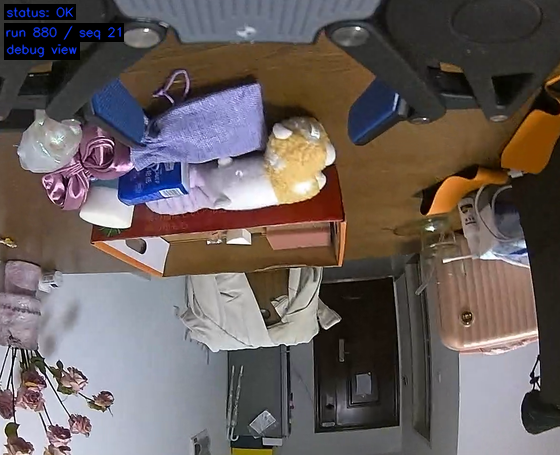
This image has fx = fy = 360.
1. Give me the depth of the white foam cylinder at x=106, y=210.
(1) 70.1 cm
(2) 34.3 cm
2
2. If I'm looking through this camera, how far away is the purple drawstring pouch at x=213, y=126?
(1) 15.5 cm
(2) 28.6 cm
2
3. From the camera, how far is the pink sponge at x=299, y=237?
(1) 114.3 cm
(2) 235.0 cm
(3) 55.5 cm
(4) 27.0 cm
3
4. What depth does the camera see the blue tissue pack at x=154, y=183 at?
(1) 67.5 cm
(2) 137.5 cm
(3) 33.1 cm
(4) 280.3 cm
3
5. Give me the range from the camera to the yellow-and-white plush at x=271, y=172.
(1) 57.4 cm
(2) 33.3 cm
2
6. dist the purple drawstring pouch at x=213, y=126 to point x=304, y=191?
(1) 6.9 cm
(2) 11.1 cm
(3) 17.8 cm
2
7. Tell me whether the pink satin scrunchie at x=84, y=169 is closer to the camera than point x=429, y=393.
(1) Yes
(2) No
1
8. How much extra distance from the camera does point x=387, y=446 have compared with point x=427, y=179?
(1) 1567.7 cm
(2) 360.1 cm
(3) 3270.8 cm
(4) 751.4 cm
2
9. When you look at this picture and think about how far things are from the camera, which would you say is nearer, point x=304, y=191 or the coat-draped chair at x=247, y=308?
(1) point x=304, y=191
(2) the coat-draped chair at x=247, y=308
1
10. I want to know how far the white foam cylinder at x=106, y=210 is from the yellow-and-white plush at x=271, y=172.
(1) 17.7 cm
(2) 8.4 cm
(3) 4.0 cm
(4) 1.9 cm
1
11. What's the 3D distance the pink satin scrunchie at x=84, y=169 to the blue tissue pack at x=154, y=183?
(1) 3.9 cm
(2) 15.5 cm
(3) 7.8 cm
3
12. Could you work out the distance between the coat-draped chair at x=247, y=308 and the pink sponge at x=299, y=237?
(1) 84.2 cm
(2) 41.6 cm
1
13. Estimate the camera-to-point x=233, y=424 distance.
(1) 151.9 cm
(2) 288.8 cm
2
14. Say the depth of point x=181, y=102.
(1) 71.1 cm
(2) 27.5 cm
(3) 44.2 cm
2
